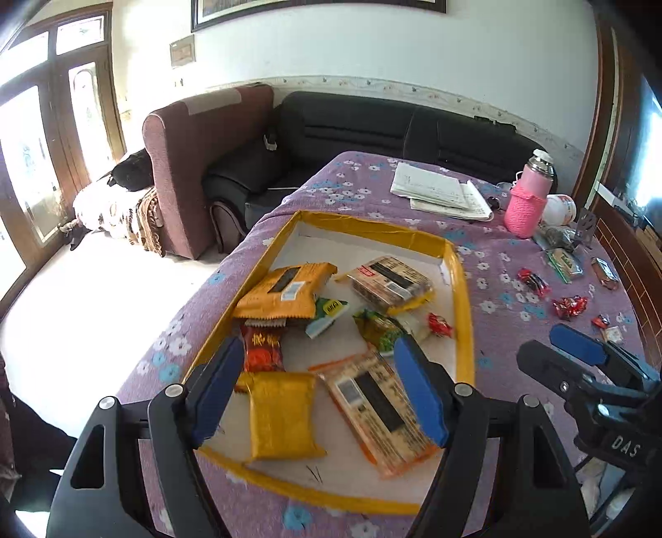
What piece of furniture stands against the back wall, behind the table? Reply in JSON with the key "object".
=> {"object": "black sofa"}
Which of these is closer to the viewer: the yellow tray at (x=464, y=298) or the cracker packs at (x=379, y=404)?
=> the cracker packs
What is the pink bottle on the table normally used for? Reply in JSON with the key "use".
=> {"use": "holding a drink"}
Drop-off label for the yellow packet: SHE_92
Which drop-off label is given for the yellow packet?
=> The yellow packet's drop-off label is SHE_92.
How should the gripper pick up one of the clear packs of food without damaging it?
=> Grip it gently by its sides so the contents don't get crushed.
